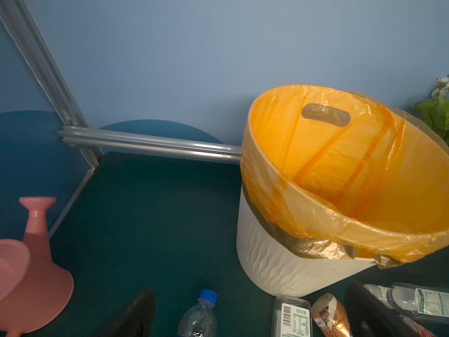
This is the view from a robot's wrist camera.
Does moving the blue-capped bottle at x=198, y=321 rightward, as the camera sees it, eat into the gap between it and the pink watering can at x=26, y=287? no
If you push the blue-capped bottle at x=198, y=321 sideways from its right side, as seen from the camera, does it move away from the gripper or toward the gripper? away from the gripper
